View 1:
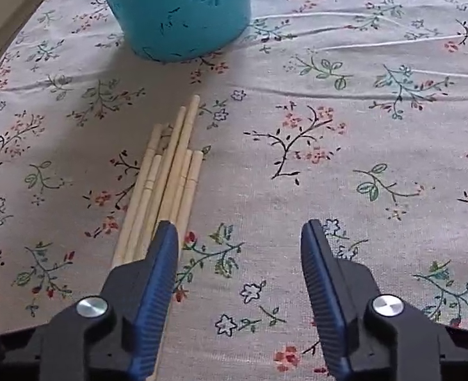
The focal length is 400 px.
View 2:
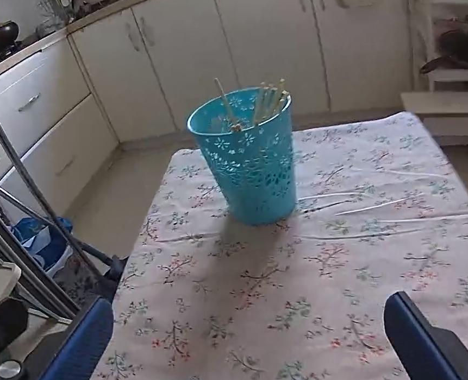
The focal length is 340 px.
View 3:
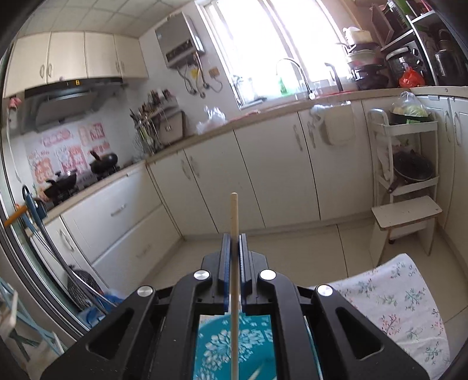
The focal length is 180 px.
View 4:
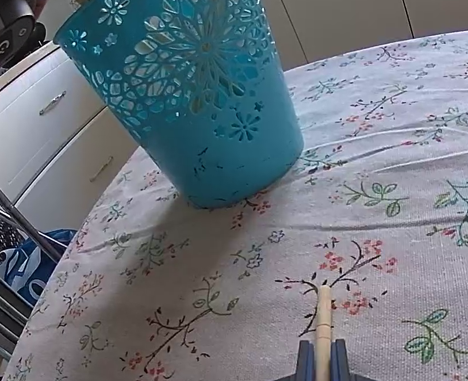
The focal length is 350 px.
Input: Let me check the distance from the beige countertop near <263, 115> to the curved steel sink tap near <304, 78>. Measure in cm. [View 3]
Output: approximately 58.4 centimetres
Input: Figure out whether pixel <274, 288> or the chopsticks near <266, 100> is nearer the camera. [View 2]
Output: pixel <274, 288>
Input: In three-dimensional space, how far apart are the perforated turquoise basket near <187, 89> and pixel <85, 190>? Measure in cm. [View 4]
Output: approximately 121.6 centimetres
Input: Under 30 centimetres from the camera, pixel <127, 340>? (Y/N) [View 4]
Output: Y
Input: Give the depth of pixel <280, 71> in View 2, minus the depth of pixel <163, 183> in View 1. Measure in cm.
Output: 113.3 centimetres
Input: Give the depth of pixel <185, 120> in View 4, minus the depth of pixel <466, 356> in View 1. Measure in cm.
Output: 13.5 centimetres
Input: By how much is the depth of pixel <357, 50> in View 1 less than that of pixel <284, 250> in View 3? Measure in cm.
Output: 79.6 centimetres
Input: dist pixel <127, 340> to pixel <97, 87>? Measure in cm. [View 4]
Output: approximately 15.2 centimetres
